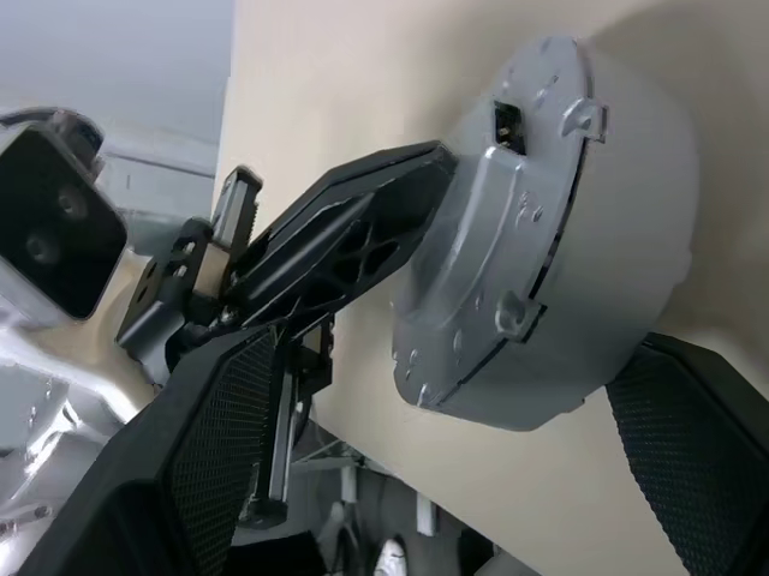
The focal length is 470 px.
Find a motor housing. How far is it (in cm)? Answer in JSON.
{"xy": [624, 240], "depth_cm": 7.5}
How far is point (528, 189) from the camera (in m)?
0.081
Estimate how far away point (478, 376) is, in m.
0.084
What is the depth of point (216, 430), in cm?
6.9
